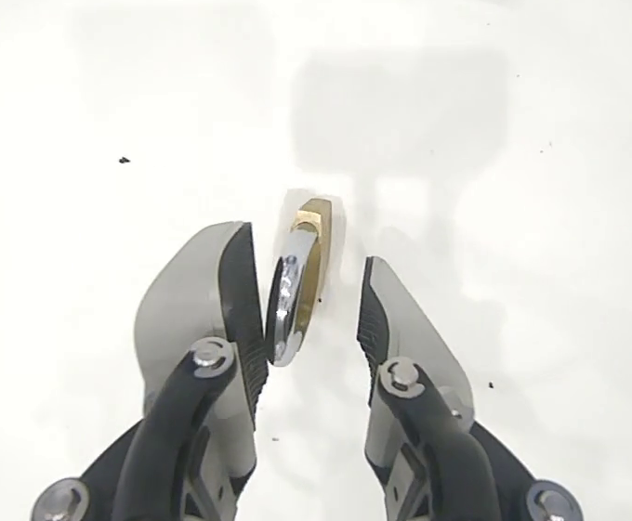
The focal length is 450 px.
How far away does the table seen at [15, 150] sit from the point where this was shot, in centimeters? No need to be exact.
17 centimeters

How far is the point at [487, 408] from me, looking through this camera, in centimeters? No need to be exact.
17 centimeters

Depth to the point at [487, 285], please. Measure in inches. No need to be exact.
6 inches

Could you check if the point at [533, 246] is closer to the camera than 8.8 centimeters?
no

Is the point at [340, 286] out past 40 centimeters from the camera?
no

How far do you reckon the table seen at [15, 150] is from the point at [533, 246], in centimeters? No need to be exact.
20 centimeters

